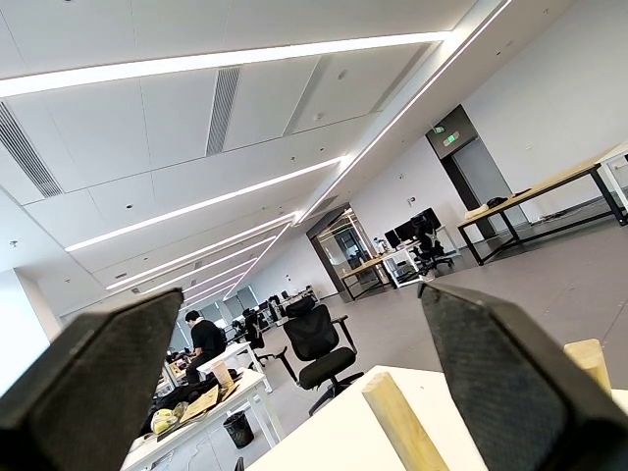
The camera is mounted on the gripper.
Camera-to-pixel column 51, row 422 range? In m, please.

About 0.05 metres

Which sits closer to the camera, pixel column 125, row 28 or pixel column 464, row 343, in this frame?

Pixel column 464, row 343

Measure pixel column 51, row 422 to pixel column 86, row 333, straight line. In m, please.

About 0.02 metres

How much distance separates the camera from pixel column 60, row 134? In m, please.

About 1.87 metres

